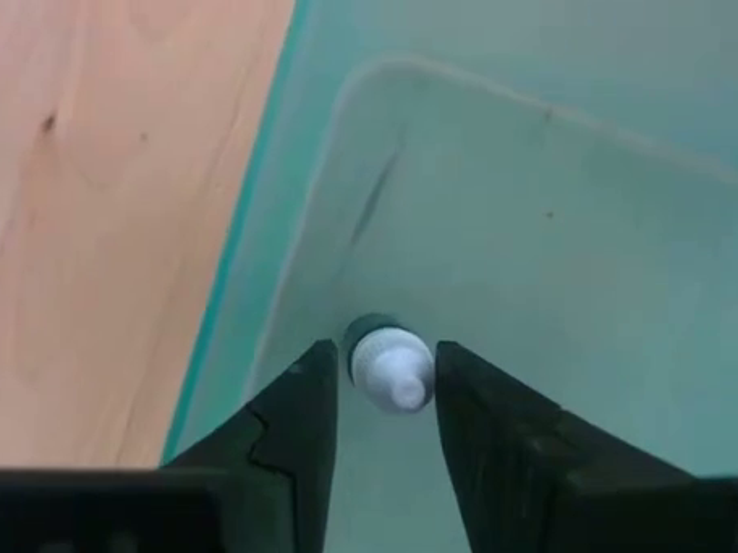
For alignment with the white cap at <389, 371>, what lateral step should the arm take? Tell me briefly. About 0.2 centimetres to the right.
Could you estimate how far the white cap at <389, 371> is from the camera? Tell me briefly. The camera is 10.8 centimetres from the white cap at <389, 371>.
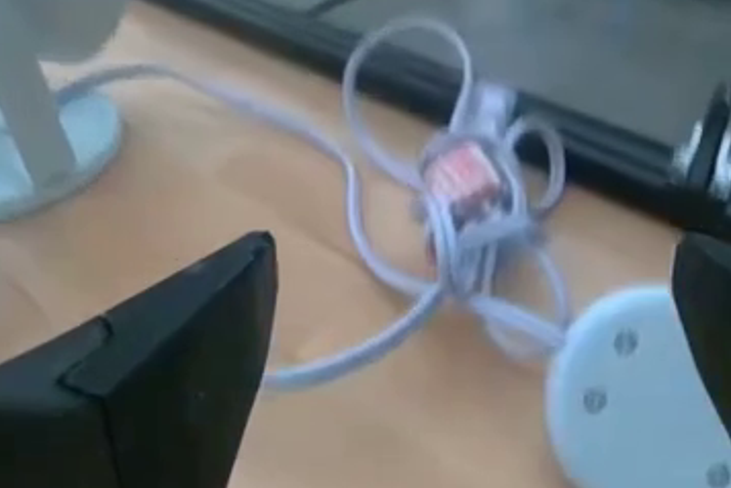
For alignment with the round white puck at <631, 396>, what lateral step should the arm take? Tell me briefly. About 5.7 centimetres to the right.
Could you estimate how far the round white puck at <631, 396> is from the camera? Tell me briefly. The camera is 19.7 centimetres from the round white puck at <631, 396>.
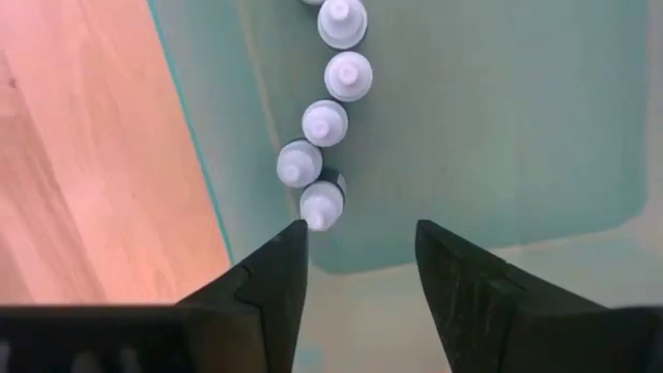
For alignment with the translucent green plastic tray at <497, 123>, what lateral step should the arm take? Tell me briefly. About 6.7 centimetres to the right.
Could you estimate how far the translucent green plastic tray at <497, 123> is from the camera? Tell me briefly. The camera is 15.4 centimetres from the translucent green plastic tray at <497, 123>.
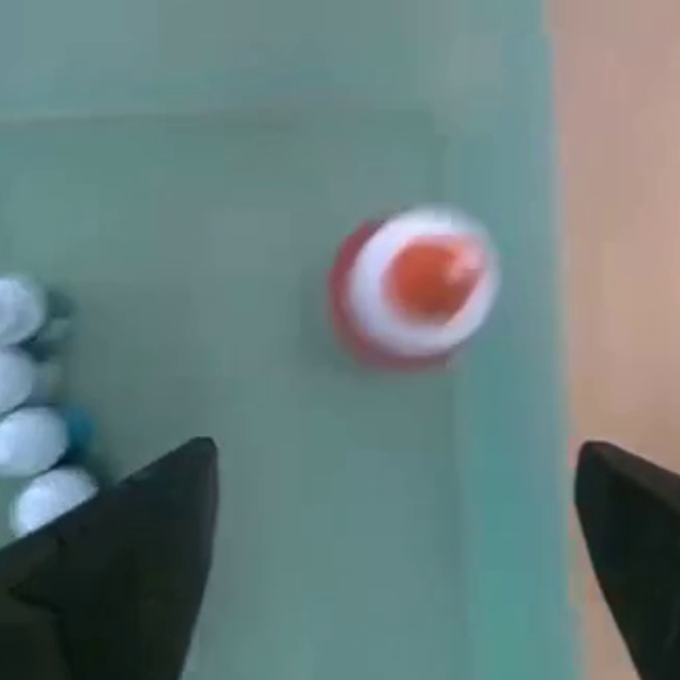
For alignment with the red food coloring bottle at <414, 288>, what lateral step should the arm take? Tell me briefly. About 0.5 centimetres to the right.
Could you estimate how far the red food coloring bottle at <414, 288> is from the camera? Tell me briefly. The camera is 12.6 centimetres from the red food coloring bottle at <414, 288>.
